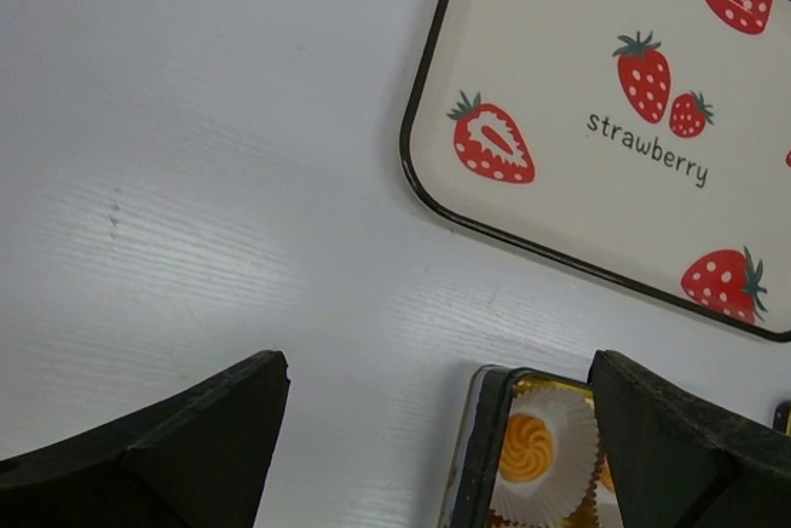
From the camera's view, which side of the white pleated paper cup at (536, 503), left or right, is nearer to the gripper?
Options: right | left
left
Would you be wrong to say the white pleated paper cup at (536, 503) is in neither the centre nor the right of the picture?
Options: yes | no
yes
